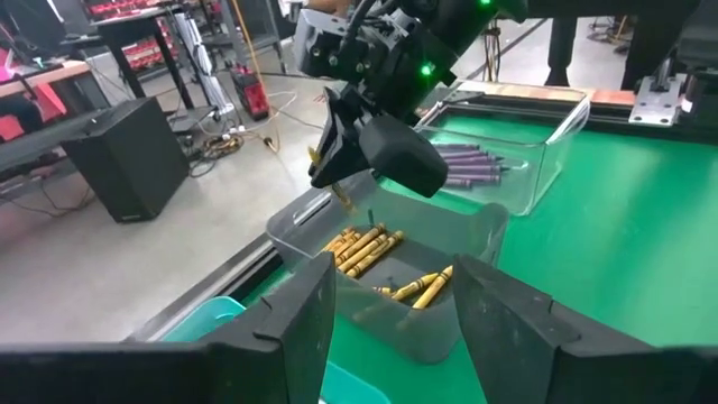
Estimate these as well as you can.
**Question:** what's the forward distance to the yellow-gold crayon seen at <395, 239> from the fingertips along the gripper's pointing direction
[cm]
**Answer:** 27.7cm

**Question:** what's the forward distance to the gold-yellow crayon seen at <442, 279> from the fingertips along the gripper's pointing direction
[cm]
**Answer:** 20.8cm

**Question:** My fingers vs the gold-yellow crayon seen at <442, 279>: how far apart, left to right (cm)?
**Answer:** 6.6cm to the right

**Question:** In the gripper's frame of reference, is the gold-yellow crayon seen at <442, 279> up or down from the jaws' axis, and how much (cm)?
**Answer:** 13.2cm down

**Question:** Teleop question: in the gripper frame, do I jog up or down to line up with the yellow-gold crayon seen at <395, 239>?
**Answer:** down

